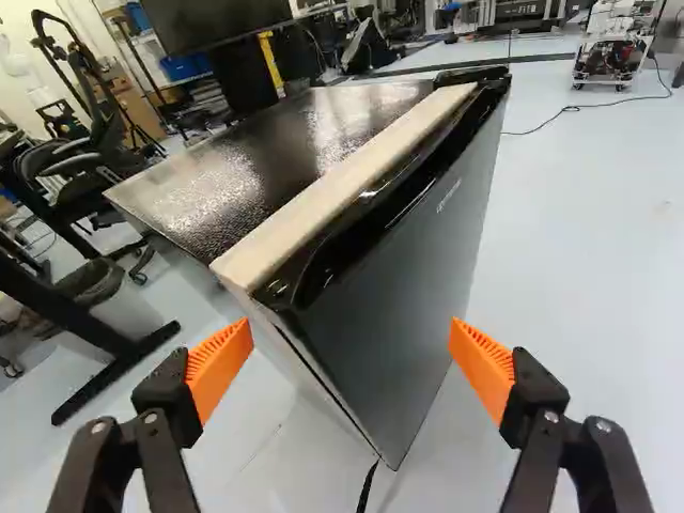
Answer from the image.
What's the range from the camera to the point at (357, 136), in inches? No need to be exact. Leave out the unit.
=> 12
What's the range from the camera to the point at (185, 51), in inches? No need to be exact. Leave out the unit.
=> 121
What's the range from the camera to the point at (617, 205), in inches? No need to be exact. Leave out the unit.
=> 49
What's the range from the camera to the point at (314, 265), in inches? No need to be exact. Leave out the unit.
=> 7
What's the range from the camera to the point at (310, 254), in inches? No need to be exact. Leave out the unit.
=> 7
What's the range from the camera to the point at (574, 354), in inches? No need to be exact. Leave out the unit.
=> 32
